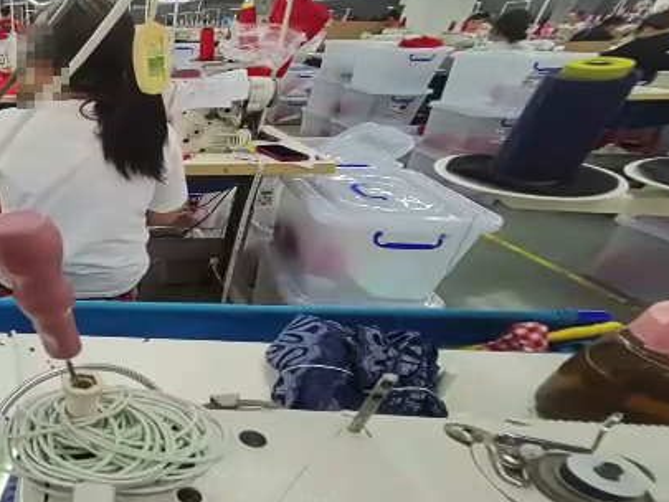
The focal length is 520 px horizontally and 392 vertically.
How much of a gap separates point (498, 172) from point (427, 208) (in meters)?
1.02

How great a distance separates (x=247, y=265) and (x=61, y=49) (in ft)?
4.99

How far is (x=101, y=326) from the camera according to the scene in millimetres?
631

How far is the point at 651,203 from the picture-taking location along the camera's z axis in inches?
23.45

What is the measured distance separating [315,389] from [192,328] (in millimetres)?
251

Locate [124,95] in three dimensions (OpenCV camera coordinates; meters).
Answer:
(-0.329, -0.367, 0.894)

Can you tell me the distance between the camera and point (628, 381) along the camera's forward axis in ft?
2.05

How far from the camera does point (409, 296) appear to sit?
1.79m

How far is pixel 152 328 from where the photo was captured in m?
0.67

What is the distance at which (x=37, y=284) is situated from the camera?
0.404 feet

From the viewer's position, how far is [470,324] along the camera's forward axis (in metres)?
0.86

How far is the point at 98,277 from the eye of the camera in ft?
3.35

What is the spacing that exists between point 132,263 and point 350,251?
2.222 ft

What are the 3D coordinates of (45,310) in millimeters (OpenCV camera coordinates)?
(-73, 21, 131)

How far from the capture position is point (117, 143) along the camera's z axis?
895mm

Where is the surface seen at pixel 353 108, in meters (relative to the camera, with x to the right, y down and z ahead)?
(0.099, -1.420, 4.687)
